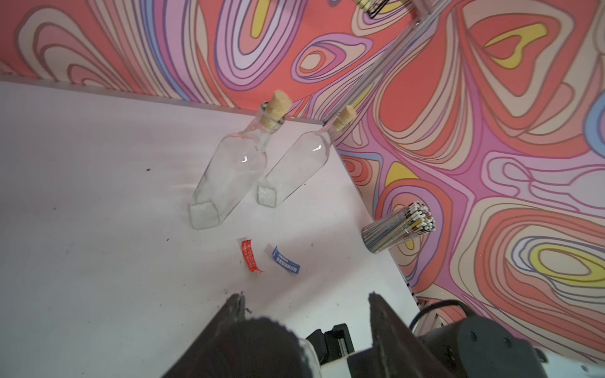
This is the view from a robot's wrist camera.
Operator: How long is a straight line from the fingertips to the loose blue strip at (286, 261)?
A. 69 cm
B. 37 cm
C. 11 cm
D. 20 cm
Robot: B
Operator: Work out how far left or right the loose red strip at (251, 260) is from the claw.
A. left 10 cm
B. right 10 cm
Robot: A
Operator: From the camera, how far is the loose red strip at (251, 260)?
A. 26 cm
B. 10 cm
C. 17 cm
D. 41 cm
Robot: D
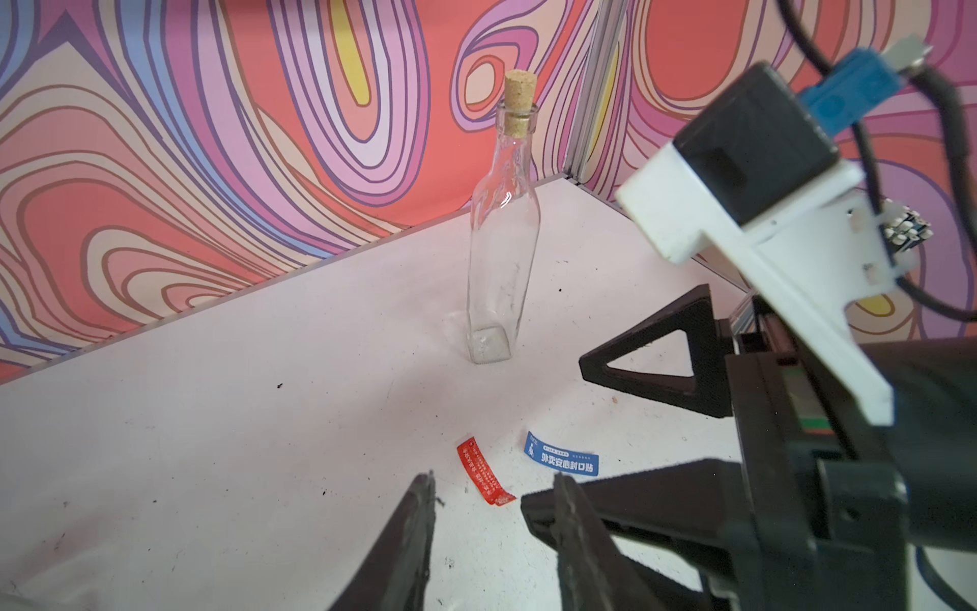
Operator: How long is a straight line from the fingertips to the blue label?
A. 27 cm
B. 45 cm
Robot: A
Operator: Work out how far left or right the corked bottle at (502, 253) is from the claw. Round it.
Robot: right 1 cm
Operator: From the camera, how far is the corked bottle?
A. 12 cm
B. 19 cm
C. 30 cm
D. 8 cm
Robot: C
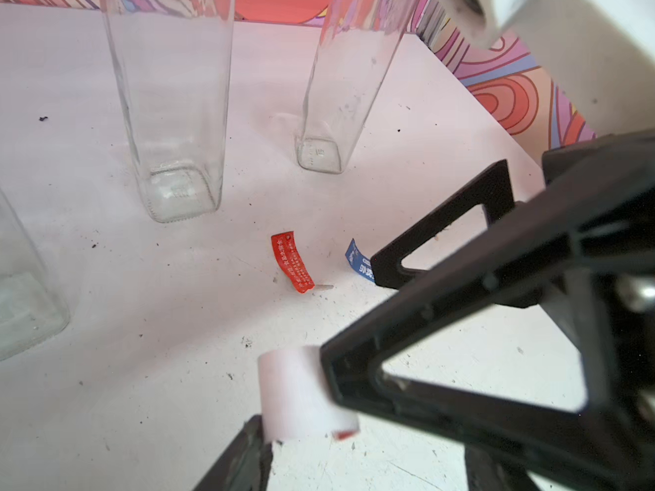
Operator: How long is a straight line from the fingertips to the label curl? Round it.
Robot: 2 cm
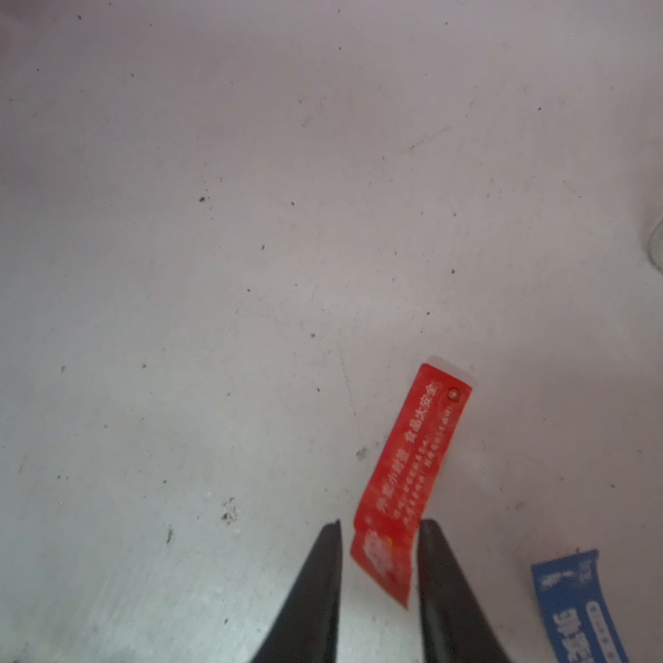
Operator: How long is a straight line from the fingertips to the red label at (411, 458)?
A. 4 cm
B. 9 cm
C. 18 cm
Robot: A
